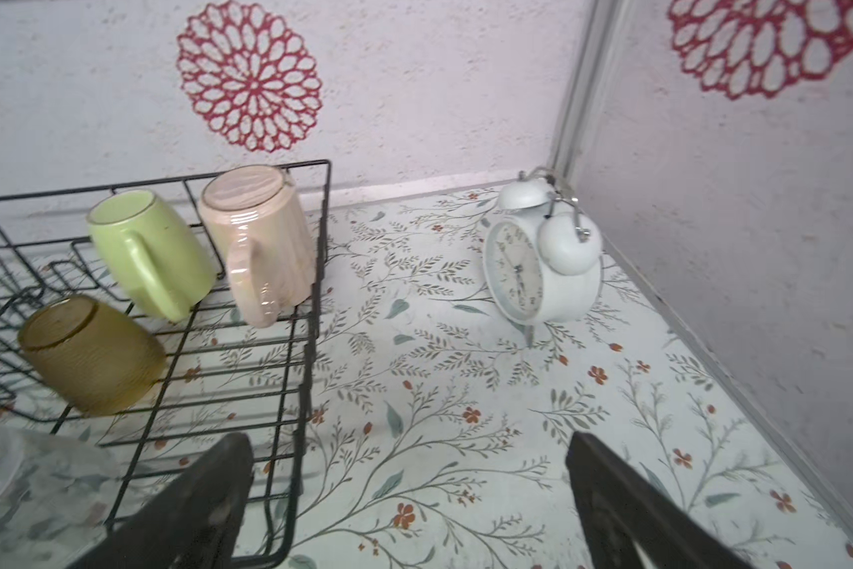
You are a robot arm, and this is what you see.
[request] Would pushing the pink mug at pixel column 250, row 210 to the right, as seen from the camera, move it toward the amber tumbler?
[reply] no
[request] If we keep only the pixel columns to the right of the pink mug at pixel column 250, row 210's center, is the clock's center kept?
[reply] yes
[request] When pixel columns are numbered from the left, which object has the smaller column index, the clock or the pale yellow-green handled mug at pixel column 151, row 250?
[reply] the pale yellow-green handled mug
[request] Sorting the clock and the amber tumbler by pixel row counted from the top, smallest first, which ends up first in the list: the amber tumbler or the clock?
[reply] the clock
